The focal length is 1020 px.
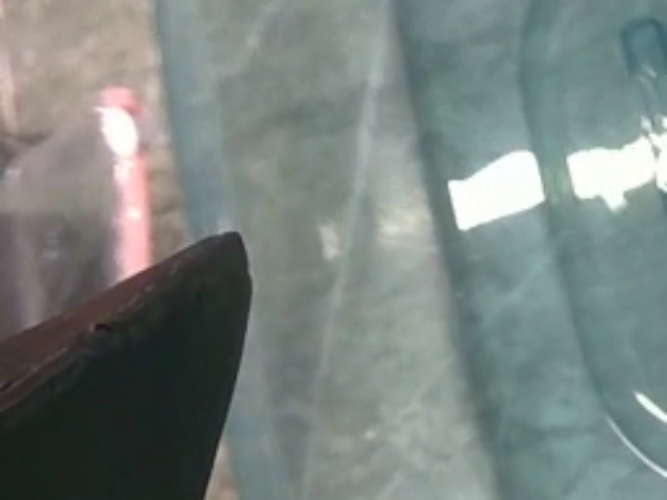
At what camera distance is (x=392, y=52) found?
35.4 centimetres

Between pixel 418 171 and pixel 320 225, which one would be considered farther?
pixel 320 225

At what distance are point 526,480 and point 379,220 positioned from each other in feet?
0.332

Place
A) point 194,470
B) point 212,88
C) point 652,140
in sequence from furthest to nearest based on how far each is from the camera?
1. point 212,88
2. point 652,140
3. point 194,470

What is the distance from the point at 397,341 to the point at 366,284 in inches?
0.91

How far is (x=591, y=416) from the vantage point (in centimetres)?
31.7

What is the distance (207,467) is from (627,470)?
7.96 inches

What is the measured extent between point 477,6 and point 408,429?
0.147m

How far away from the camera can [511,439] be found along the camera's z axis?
334mm

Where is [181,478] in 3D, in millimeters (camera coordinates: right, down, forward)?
(-18, 28, 133)

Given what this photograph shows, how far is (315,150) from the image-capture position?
376 mm

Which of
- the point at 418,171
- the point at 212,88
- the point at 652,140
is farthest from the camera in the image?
the point at 212,88

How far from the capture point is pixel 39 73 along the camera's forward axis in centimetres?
46.2

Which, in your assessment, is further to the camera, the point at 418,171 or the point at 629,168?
the point at 418,171

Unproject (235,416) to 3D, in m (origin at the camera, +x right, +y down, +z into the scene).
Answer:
(-0.035, 0.062, 0.405)

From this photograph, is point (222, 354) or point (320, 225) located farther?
point (320, 225)

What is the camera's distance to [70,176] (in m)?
0.359

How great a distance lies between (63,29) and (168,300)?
1.162ft

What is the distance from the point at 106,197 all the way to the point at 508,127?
0.132 meters

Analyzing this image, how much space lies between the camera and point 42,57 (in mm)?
462

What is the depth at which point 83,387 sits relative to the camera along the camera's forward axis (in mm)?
106

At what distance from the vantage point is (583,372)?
31.7 cm

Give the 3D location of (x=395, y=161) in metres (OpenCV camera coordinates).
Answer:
(0.022, -0.031, 0.356)
